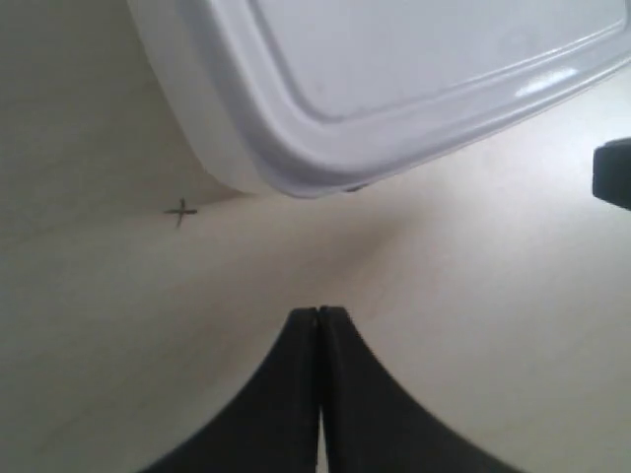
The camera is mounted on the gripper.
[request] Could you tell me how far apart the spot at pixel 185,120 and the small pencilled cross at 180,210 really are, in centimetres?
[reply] Best guess: 3.1 cm.
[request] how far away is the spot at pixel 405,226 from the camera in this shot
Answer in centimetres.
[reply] The spot at pixel 405,226 sits about 20.9 cm away.
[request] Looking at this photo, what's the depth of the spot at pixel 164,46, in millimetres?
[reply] 167 mm from the camera.
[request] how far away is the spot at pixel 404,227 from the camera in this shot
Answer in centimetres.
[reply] Close to 20.9 cm.
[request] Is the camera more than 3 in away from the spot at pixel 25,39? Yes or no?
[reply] yes
